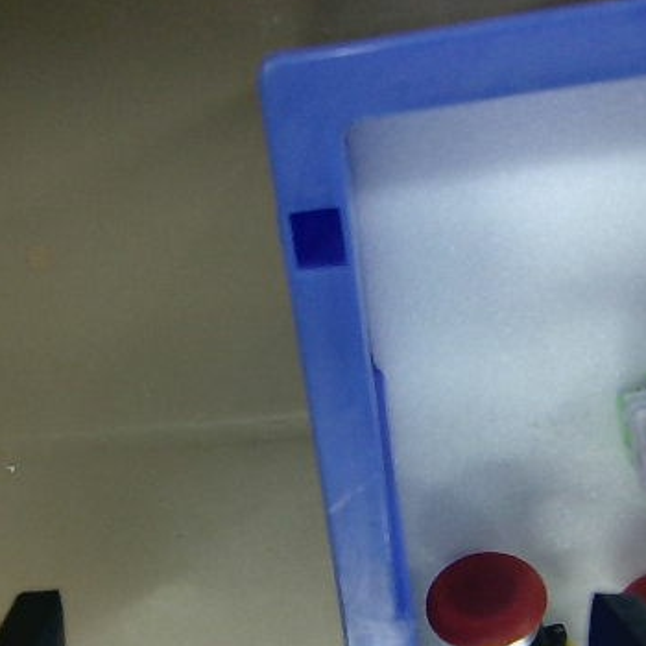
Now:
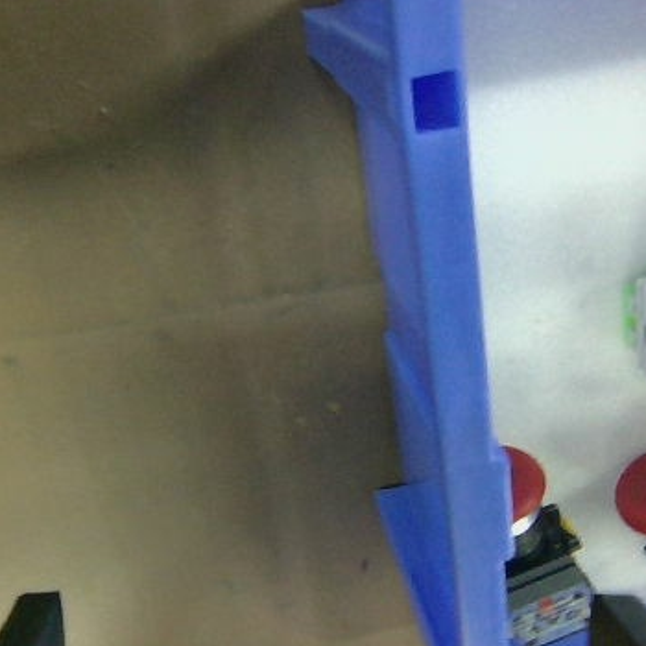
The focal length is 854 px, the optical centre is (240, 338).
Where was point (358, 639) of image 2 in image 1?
out of view
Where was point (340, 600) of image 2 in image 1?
out of view
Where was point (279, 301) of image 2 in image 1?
out of view
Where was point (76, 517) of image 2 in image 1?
out of view
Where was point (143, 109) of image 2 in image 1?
out of view
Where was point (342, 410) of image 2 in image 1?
out of view
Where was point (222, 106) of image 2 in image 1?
out of view
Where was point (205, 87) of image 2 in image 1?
out of view
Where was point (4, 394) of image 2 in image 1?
out of view
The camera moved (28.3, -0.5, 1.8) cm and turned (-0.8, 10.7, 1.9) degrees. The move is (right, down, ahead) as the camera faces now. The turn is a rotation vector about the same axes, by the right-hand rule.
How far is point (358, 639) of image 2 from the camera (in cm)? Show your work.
In image 1: out of view, so can't triangulate
Depth by eye ≈ 35.4 cm
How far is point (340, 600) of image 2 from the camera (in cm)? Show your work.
In image 1: out of view, so can't triangulate
Depth by eye ≈ 34.5 cm
